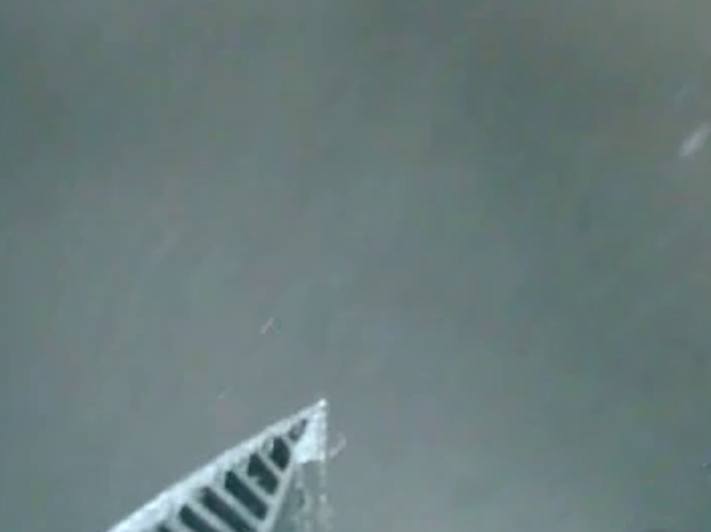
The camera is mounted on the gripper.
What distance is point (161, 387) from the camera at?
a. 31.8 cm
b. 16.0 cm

a

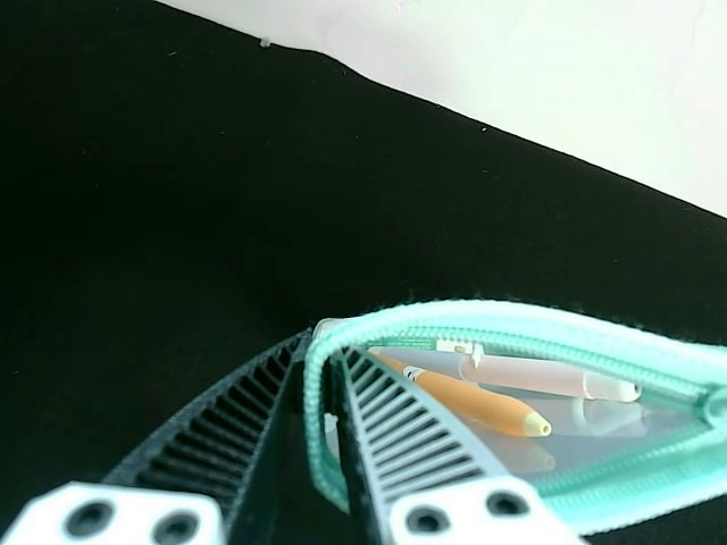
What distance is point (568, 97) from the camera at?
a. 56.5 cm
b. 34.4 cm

b

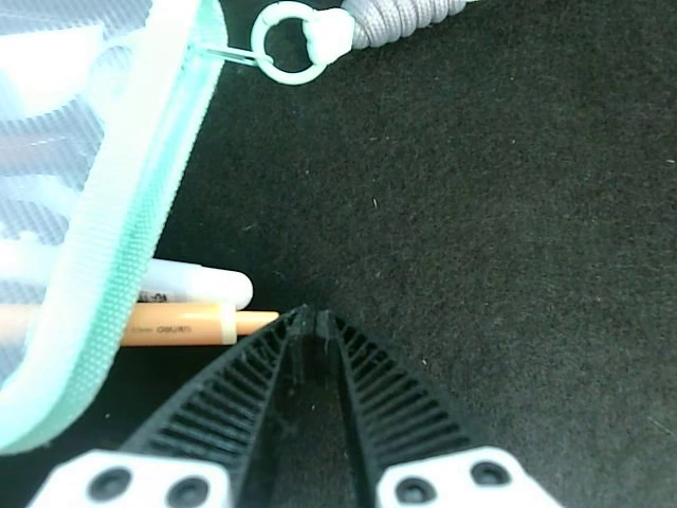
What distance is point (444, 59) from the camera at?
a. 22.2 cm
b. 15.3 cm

b

